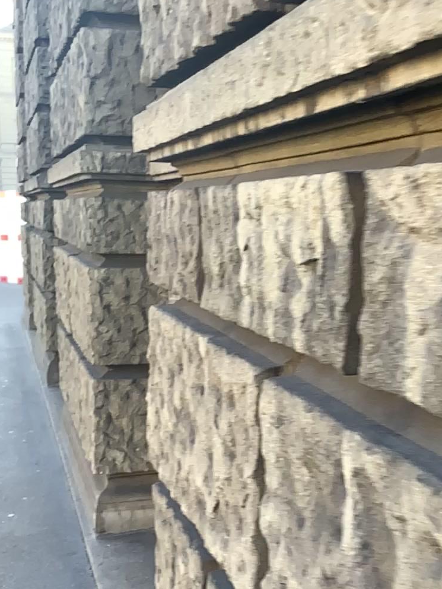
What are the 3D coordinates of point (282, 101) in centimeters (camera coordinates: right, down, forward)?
(8, -26, 131)

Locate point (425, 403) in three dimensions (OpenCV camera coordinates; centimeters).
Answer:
(20, 11, 92)

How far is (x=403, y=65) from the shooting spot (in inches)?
38.7

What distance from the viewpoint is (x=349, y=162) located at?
1.21 m

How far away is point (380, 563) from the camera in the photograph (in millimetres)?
1026

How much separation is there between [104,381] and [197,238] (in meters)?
2.61

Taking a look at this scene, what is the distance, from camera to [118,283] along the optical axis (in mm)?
4309

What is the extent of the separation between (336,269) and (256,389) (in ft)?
1.40

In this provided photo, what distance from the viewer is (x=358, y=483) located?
1085 mm

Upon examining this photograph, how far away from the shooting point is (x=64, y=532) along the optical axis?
445cm

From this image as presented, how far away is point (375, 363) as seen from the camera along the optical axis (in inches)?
41.5

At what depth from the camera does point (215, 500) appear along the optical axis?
1847 mm

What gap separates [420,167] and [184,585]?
4.97 ft

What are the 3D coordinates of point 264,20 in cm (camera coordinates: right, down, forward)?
(6, -39, 138)

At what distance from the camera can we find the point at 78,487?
4.98m
